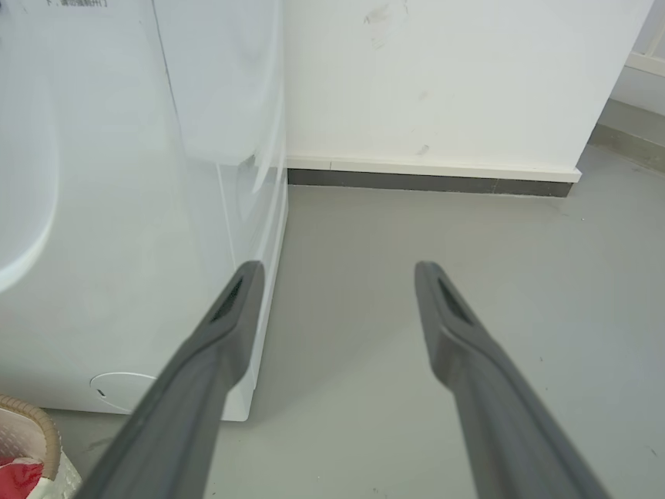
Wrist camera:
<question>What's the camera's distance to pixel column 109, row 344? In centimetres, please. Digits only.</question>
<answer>36.9</answer>
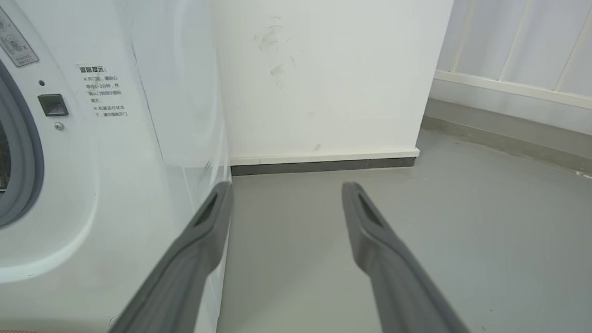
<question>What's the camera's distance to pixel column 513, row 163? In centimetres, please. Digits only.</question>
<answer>111.2</answer>
